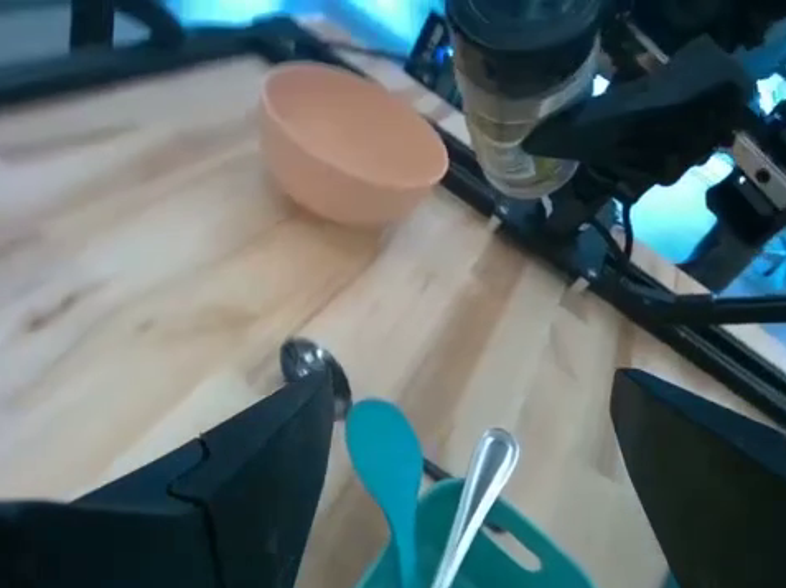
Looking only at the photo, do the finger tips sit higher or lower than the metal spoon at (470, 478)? Higher.
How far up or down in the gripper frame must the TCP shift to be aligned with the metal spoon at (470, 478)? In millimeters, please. Down: 106 millimetres.
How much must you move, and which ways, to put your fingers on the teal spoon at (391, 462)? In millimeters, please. Left: 30 millimetres, down: 100 millimetres and forward: 111 millimetres.
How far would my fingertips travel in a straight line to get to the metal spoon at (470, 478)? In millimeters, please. 152 millimetres.
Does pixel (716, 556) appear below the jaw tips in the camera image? Yes.
